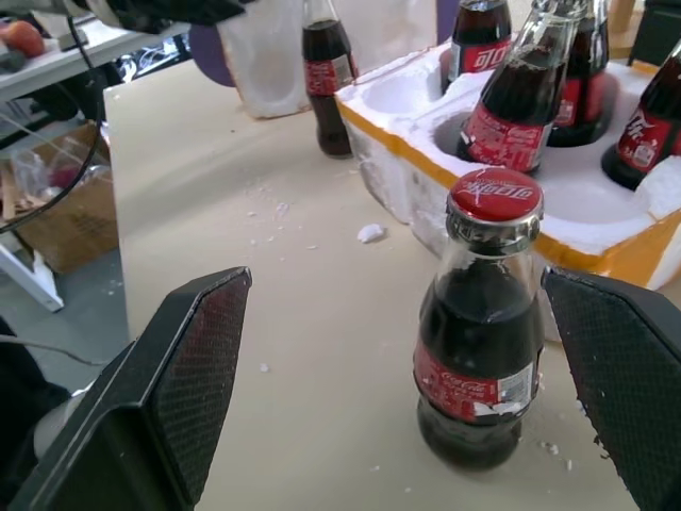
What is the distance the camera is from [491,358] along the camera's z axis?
0.505 feet

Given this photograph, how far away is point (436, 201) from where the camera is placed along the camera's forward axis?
11.32 inches

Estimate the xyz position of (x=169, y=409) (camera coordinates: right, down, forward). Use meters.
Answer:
(-0.024, 0.023, 0.061)

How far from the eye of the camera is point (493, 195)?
130 millimetres

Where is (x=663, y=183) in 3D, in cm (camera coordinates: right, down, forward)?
(17.2, -3.7, 21.8)

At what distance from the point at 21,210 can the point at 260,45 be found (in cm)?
144.0

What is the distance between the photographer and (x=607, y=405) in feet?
0.250

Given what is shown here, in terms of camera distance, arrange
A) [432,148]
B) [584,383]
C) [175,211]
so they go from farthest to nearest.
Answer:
[175,211], [432,148], [584,383]

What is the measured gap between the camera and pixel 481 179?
5.34 inches

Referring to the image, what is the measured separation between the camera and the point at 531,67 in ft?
0.783

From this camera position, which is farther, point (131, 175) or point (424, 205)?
point (131, 175)

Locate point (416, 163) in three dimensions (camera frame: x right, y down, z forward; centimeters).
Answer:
(5.5, -6.2, 28.3)

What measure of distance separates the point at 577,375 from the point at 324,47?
0.380 m

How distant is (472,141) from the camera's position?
27.8cm

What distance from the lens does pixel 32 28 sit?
1.121 metres

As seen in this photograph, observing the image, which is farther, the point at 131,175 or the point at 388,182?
the point at 131,175

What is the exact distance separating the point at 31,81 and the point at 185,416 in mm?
1348

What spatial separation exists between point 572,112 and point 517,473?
0.236m

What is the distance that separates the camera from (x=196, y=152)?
20.99 inches

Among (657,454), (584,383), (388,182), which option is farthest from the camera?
(388,182)

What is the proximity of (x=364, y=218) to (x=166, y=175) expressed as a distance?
0.270 metres

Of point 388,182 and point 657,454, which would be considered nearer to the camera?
point 657,454

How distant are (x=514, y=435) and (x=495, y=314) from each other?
0.096 m
